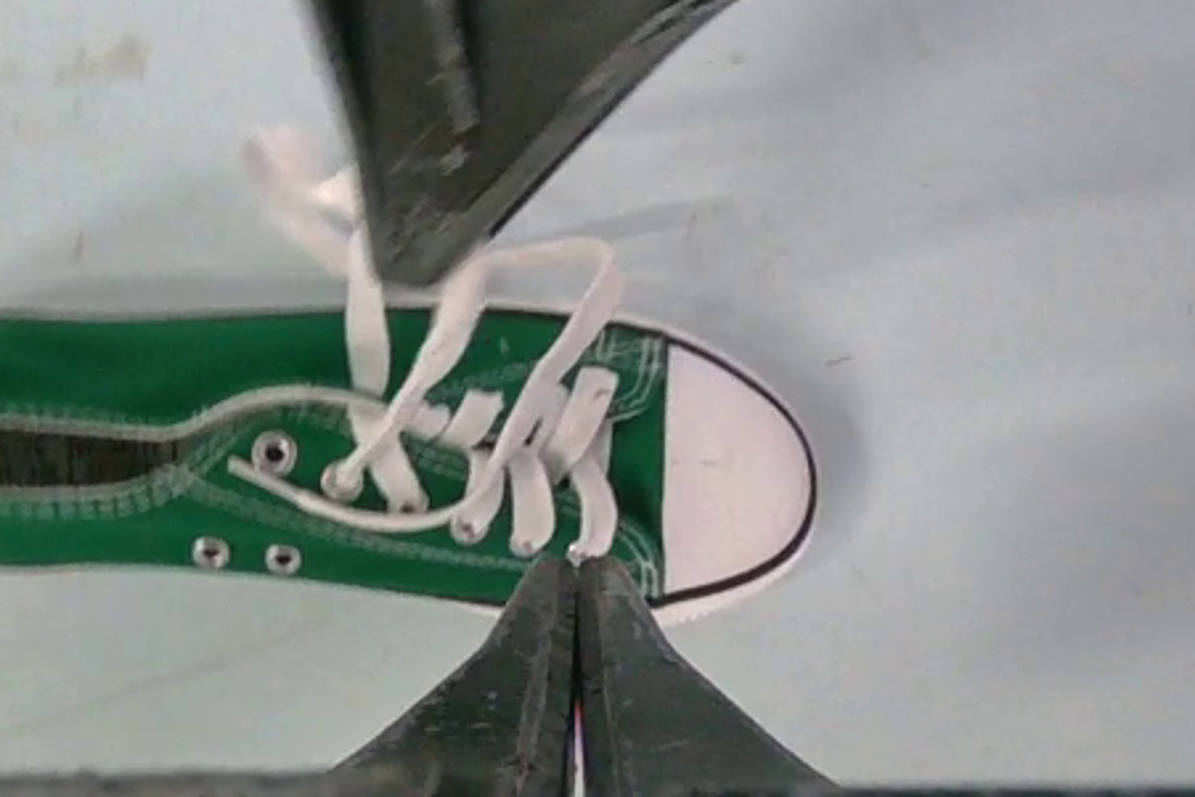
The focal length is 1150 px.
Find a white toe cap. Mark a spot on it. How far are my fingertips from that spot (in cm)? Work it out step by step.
Where the fingertips would meet: pixel (573, 581), depth ≈ 14.9 cm
White toe cap: pixel (737, 454), depth ≈ 32.1 cm
Forward = object depth − fingertip depth = 32.1 − 14.9 = 17.2 cm
Right of the fingertips ≈ 4.5 cm
Down from the fingertips ≈ -1.5 cm
Distance = √(forward² + right² + down²) = √(17.2² + 4.5² + (-1.5)²) = 17.8 cm
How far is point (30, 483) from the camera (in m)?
0.252
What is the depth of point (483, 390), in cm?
28.8
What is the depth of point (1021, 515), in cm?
39.8
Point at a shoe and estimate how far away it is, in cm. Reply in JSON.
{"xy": [229, 443], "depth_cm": 26.0}
